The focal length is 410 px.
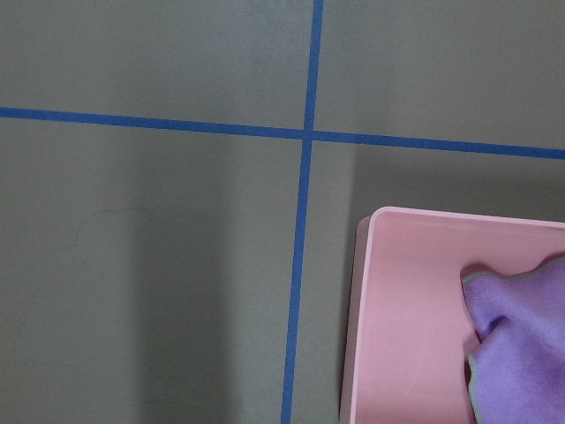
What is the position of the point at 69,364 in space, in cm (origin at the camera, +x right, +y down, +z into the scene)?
(-22.1, 15.9, 42.0)

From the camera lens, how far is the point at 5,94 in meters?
0.42

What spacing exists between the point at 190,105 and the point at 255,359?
0.885 ft

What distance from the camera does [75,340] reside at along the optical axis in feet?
1.38

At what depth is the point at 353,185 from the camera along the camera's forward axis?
42.1cm

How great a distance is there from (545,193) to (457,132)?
109 millimetres

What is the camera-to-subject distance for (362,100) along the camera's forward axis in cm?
42.1

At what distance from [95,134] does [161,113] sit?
0.233 ft

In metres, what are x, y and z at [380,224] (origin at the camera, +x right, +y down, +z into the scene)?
(0.100, 0.014, 0.418)

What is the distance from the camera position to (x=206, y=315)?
0.42 metres

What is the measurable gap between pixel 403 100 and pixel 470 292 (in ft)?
0.67

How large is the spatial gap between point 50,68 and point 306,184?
0.956 ft

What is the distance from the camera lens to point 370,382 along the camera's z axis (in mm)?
417

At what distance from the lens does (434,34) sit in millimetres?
421

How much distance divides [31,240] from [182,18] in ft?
0.91

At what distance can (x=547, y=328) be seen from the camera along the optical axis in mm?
362

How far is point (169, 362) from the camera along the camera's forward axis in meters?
0.42

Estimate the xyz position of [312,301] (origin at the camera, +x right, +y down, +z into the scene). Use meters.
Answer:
(0.029, 0.094, 0.420)
